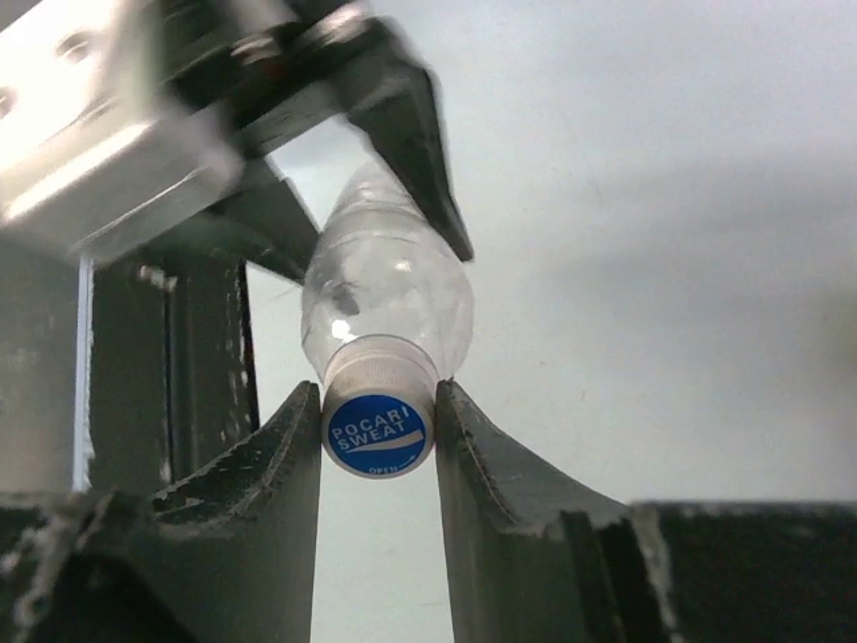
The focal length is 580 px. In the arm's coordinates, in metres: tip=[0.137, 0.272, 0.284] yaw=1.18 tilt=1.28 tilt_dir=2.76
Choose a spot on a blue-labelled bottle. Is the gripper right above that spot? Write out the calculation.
Blue-labelled bottle: at (387, 291)
Going straight down, the gripper lands at: (379, 391)
Offset right in the picture ≈ 0.002 m
Offset up in the picture ≈ 0.033 m
Picture right, in the arm's axes = (cos(yaw), sin(yaw)) = (cos(1.18), sin(1.18)) = (0.381, 0.925)
Picture up, in the arm's axes = (-sin(yaw), cos(yaw)) = (-0.925, 0.381)
Move = offset right * picture right + offset up * picture up = 0.002 * (0.381, 0.925) + 0.033 * (-0.925, 0.381) = (-0.030, 0.014) m
Goal = tip + move = (0.137, 0.272) + (-0.030, 0.014) = (0.107, 0.286) m
Distance to move = sqrt((-0.030)^2 + 0.014^2) = 0.033 m
Lined up (within 0.02 m)? 0.033 >= 0.02, so no
